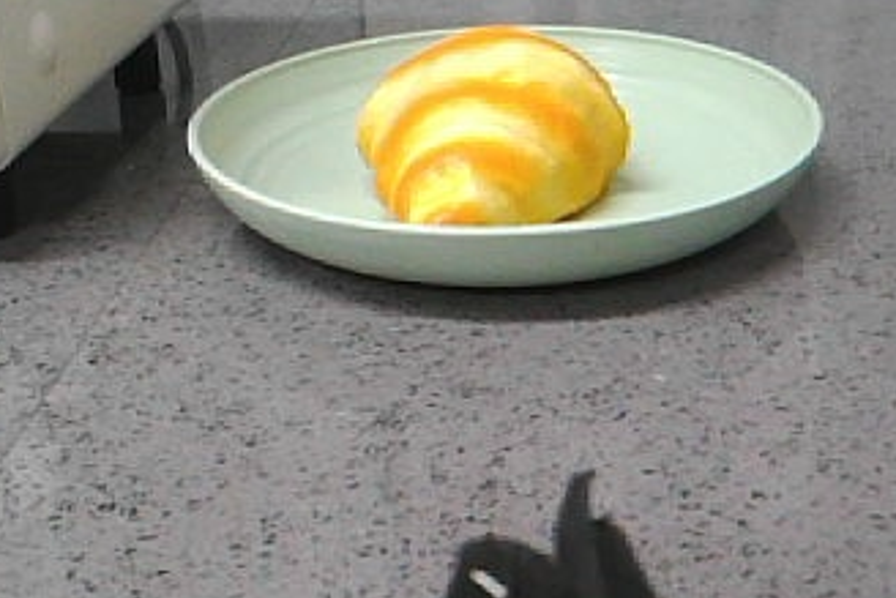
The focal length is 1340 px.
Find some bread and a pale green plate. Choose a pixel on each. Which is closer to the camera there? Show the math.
Bread: at (490, 129), depth ≈ 37.7 cm
Pale green plate: at (728, 129), depth ≈ 45.5 cm
Compare the depths: 37.7 < 45.5
Closer: bread
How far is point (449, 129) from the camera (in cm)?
37.8
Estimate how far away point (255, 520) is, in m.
0.277
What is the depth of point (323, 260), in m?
0.367
